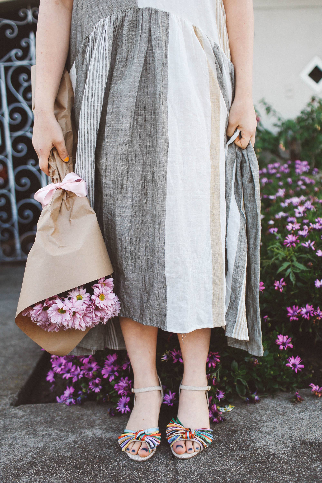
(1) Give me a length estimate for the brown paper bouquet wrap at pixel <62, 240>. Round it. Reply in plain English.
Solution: It comes to about 25 in.
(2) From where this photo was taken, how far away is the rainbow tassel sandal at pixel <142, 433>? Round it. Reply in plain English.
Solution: Around 38 in.
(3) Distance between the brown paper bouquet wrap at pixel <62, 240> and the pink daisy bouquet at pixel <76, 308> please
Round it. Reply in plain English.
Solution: Somewhere around 6 in.
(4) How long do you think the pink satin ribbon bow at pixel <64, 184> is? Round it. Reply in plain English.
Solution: Looks like 5 in.
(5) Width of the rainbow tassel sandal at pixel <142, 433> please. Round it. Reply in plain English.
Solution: The rainbow tassel sandal at pixel <142, 433>: about 3 in.
